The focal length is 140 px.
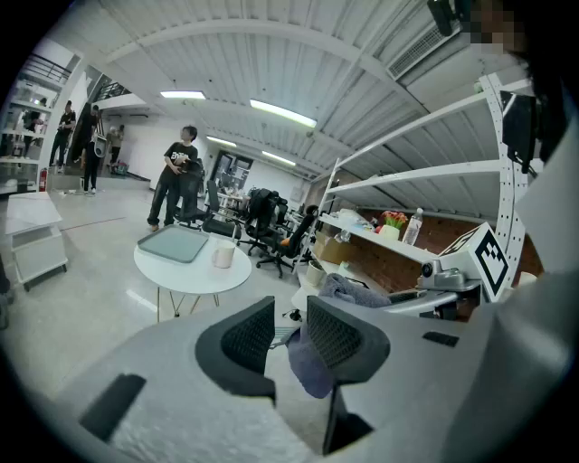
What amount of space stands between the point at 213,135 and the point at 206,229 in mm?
4800

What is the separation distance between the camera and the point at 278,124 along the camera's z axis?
276.6cm

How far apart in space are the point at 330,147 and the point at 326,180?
4.360 feet

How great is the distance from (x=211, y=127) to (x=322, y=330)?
6087mm

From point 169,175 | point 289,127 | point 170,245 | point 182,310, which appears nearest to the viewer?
point 170,245

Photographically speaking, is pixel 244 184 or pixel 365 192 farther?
pixel 244 184

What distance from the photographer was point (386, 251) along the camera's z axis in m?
1.29

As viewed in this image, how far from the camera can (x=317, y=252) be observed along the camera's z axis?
138.5 cm

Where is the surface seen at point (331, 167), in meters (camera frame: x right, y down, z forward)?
(1.487, -2.189, 4.416)

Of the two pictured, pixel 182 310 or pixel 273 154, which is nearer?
pixel 182 310

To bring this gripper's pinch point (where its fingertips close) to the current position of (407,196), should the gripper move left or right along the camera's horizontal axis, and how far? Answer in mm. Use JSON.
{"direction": "right", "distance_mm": 939}

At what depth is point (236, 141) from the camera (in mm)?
4283

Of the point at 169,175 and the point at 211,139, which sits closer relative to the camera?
the point at 169,175

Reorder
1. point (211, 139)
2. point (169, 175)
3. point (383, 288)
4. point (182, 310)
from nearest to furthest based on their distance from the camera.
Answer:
point (182, 310)
point (383, 288)
point (169, 175)
point (211, 139)

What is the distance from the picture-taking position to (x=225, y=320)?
0.06m

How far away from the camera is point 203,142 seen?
417.7cm

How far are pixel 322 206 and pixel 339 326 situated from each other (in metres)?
2.03

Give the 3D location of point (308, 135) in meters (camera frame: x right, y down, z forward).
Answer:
(0.449, -2.144, 2.695)

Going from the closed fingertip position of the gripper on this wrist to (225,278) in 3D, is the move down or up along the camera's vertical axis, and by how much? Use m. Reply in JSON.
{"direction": "down", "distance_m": 0.119}

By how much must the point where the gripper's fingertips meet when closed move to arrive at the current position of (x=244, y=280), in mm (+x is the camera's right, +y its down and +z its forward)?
(-174, 137, 371)

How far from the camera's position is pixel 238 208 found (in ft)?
11.43

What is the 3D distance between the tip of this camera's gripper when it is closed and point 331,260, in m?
1.31

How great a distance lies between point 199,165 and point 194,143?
3.77 meters

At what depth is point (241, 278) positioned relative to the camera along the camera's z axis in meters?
0.48

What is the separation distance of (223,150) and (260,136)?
2.30m

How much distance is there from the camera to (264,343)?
80 millimetres

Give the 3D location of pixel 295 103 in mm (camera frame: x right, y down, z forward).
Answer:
(116, -2309, 1951)
